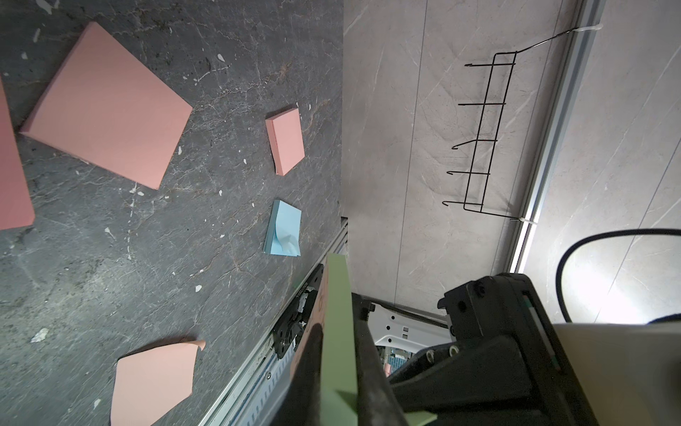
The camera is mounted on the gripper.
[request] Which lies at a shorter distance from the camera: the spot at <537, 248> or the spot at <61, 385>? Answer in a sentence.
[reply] I'd say the spot at <61, 385>.
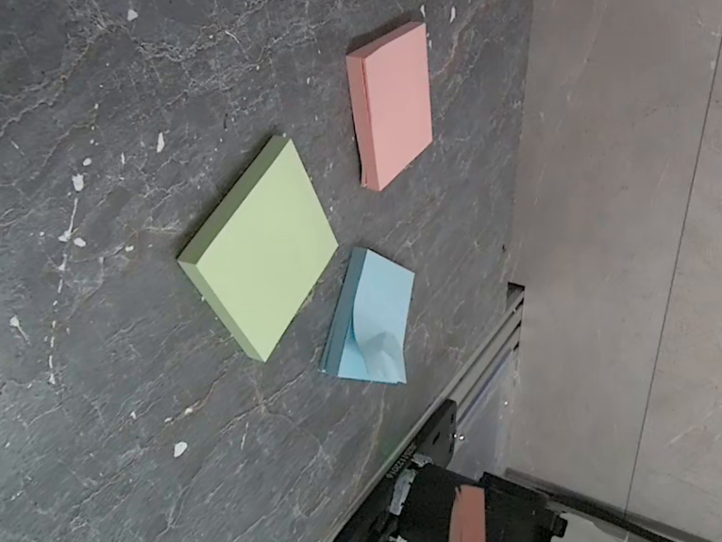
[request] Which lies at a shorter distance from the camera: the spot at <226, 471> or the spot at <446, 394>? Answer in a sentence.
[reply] I'd say the spot at <226, 471>.
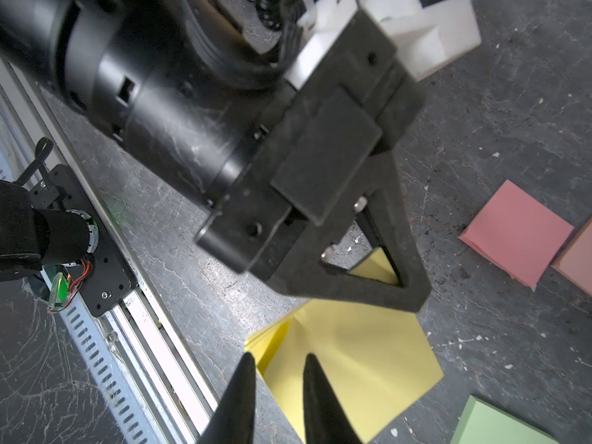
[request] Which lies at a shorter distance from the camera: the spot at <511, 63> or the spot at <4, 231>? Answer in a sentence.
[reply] I'd say the spot at <4, 231>.
